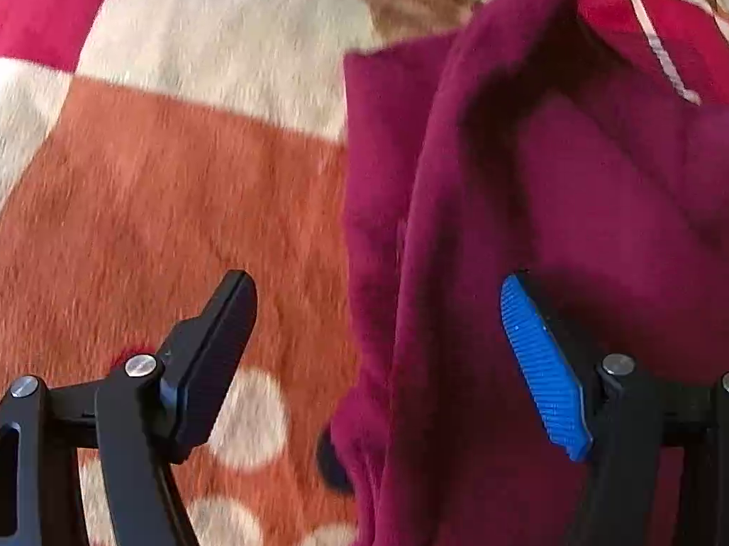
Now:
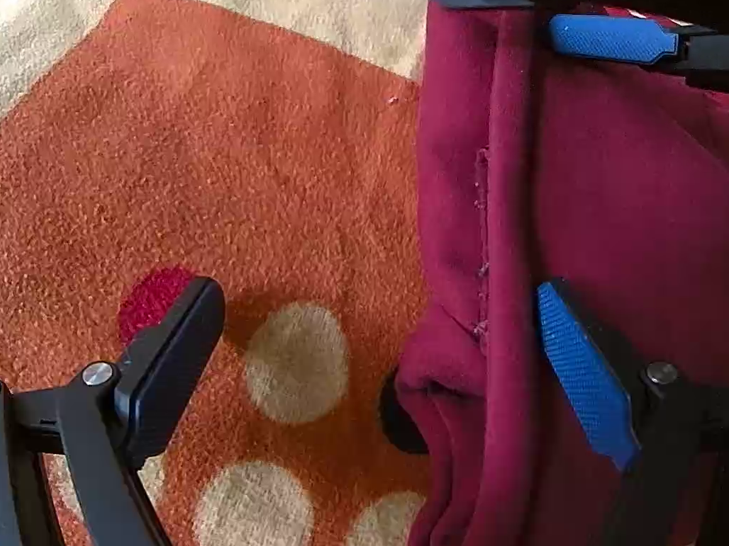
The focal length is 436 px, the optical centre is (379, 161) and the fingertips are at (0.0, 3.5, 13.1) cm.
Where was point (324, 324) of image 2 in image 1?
[266, 386]
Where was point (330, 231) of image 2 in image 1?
[268, 304]
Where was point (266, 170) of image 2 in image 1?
[209, 251]
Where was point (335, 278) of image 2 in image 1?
[274, 346]
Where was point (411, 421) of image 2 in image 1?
[342, 466]
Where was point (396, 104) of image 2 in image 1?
[326, 169]
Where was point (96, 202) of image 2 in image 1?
[73, 296]
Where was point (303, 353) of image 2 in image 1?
[249, 411]
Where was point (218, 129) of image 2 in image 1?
[164, 217]
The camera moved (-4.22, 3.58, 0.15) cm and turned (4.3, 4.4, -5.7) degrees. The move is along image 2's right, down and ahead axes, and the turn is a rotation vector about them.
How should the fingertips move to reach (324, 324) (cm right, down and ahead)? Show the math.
In image 1: (266, 386)
Lens distortion: too large to triangulate
Estimated depth ≈ 12.5 cm
Right of the camera ≈ -1.7 cm
Down from the camera ≈ 5.0 cm
From the fingertips = (right, down, depth) − fingertips = (-1.7, 5.0, 12.5) − (0.0, 3.5, 13.1) = (-1.7, 1.5, -0.6) cm
If I closed now, would that point be between the fingertips? maybe
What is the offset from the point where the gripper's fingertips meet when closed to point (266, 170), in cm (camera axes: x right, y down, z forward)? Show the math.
In image 1: (209, 251)
Lens distortion: too large to triangulate
Estimated depth ≈ 14.6 cm
Right of the camera = (x − centre x) × depth / focal length = (266 − 379) × 14.6 / 436 = -3.8 cm
Down from the camera = (y − centre y) × depth / focal length = (170 − 161) × 14.6 / 436 = 0.3 cm
From the fingertips = (right, down, depth) − fingertips = (-3.8, 0.3, 14.6) − (0.0, 3.5, 13.1) = (-3.8, -3.2, 1.5) cm
If I closed now, would that point be between the fingertips? no
